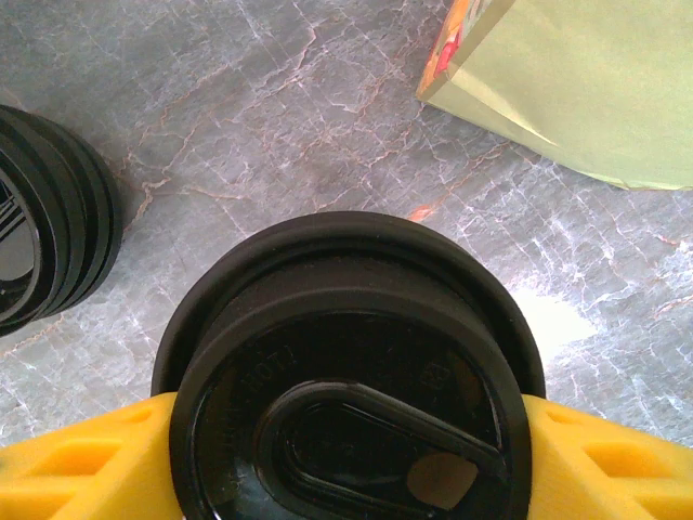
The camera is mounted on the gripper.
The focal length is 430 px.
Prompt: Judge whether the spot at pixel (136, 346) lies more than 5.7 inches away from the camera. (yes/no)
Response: Yes.

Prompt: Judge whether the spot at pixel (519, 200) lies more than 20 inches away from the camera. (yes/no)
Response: No.

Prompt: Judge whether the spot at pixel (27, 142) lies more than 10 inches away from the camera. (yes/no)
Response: No.

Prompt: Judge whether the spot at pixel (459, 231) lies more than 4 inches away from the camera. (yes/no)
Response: Yes.

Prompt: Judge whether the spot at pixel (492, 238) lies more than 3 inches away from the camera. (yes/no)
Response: Yes.

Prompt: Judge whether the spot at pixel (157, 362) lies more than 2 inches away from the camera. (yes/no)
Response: Yes.

